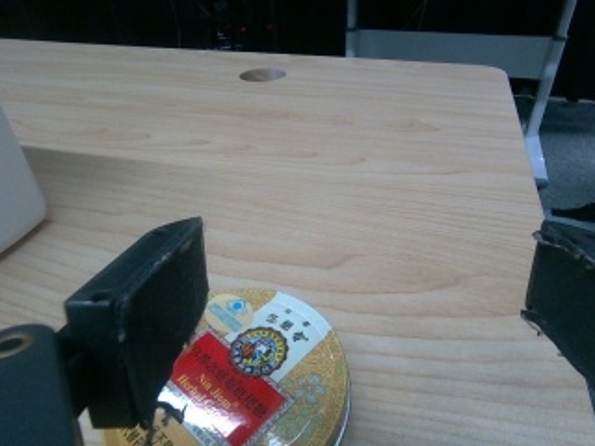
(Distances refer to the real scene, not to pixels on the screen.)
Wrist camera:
<question>distance between the point at [409, 86] and the point at [374, 288]?</question>
<answer>Going straight from the point at [409, 86] to the point at [374, 288] covers 10.9 inches.</answer>
<question>Can you tell how far the point at [506, 207] is from the camera?</question>
<answer>The range from the camera to the point at [506, 207] is 8.6 inches.</answer>
<question>Which of these two is further from the camera: the point at [90, 166], the point at [478, 277]?</question>
<answer>Of the point at [90, 166] and the point at [478, 277], the more remote from the camera is the point at [90, 166].</answer>
<question>Checking: how far is the point at [374, 288] from my camera right now?</question>
<answer>The z-distance from the camera to the point at [374, 288] is 6.9 inches.</answer>
<question>Straight-line distance, the point at [506, 207] to the point at [352, 205]?</question>
<answer>Taking depth into account, the point at [506, 207] and the point at [352, 205] are 3.4 inches apart.</answer>
<question>What is the direct line distance between the point at [112, 201] and the point at [90, 166]?</question>
<answer>From the point at [112, 201] to the point at [90, 166] it is 2.3 inches.</answer>
<question>distance camera the point at [112, 201]</question>
<answer>The camera is separated from the point at [112, 201] by 9.7 inches.</answer>
